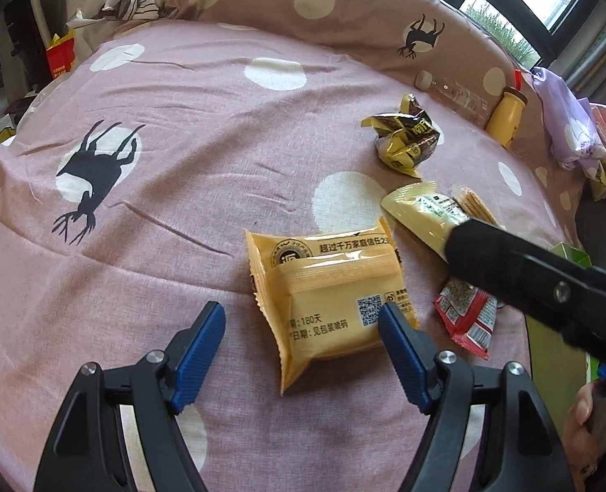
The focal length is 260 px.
Input: Is it the case that the spot at pixel (x=454, y=148) is closer to the camera than the spot at pixel (x=134, y=172)?
Output: no
Input: Is it the case that the spot at pixel (x=507, y=224) is closer to the camera than the spot at pixel (x=447, y=224)?
Output: no
Input: Is it the case that the spot at pixel (x=249, y=418) is closer to the camera than the spot at pixel (x=186, y=377)?
Output: no
